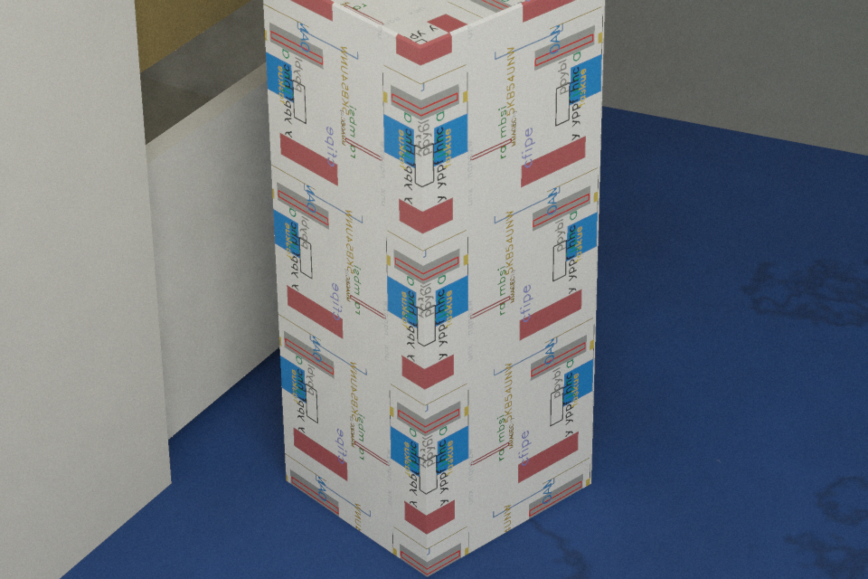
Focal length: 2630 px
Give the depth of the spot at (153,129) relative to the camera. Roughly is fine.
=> Roughly 105 cm.
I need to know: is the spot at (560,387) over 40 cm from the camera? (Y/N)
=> Y
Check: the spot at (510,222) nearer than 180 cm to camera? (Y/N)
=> Y
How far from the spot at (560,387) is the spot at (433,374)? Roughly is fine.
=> That's roughly 6 cm.
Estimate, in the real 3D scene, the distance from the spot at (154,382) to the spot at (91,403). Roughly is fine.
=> It's about 3 cm.
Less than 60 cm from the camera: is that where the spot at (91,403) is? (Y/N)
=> N
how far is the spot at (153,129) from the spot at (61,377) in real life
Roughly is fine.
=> 27 cm
